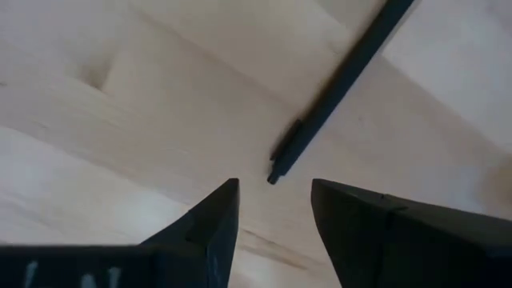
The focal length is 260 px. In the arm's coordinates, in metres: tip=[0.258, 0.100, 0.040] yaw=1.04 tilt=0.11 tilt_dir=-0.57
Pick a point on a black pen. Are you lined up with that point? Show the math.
Black pen: at (344, 80)
Where the gripper would land: (275, 134)
Error right in the picture ≈ 0.035 m
Error up in the picture ≈ 0.033 m
Picture right, in the arm's axes = (cos(yaw), sin(yaw)) = (cos(1.04), sin(1.04)) = (0.506, 0.862)
Picture up, in the arm's axes = (-sin(yaw), cos(yaw)) = (-0.862, 0.506)
Move = error right × picture right + error up × picture up = 0.035 × (0.506, 0.862) + 0.033 × (-0.862, 0.506) = (-0.011, 0.047) m
New position = tip + move = (0.258, 0.100) + (-0.011, 0.047) = (0.247, 0.147) m
Distance to move = √((-0.011)² + 0.047²) = 0.048 m
Lined up (within 0.02 m)? 0.048 ≥ 0.02, so no
